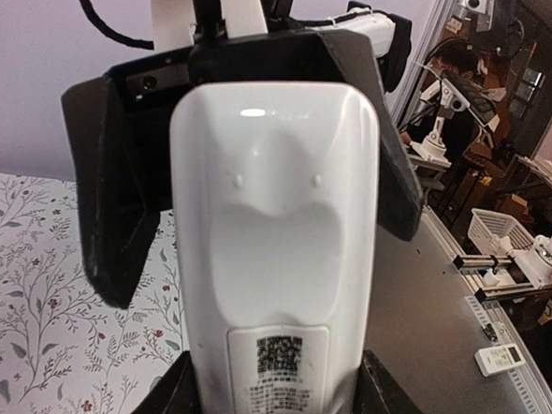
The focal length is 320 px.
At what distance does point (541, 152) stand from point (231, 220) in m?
3.860

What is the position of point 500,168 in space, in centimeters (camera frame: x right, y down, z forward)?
(246.8, -42.2, 291.1)

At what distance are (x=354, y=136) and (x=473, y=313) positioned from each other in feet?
2.306

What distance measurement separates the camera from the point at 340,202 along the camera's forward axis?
0.220 feet

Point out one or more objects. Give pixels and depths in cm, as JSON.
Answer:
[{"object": "square code", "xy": [279, 354], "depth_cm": 7.1}, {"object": "remote", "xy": [274, 219], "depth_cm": 6.6}, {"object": "label", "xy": [279, 381], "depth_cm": 7.1}]

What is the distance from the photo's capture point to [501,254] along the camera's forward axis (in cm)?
76.9

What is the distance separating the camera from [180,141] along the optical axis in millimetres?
67

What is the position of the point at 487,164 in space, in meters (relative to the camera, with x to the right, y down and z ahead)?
(2.221, -0.441, 2.827)

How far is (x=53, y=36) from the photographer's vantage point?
0.456 metres

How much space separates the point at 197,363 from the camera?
0.248 ft

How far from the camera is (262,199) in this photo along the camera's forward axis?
0.065m

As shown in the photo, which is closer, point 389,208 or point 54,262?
point 389,208

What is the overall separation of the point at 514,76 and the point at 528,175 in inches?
49.71

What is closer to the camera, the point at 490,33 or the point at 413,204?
the point at 413,204

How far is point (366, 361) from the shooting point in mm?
84

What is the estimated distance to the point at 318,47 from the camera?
10.3 centimetres

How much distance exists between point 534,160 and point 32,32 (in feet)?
12.952

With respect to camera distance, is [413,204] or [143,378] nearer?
[413,204]
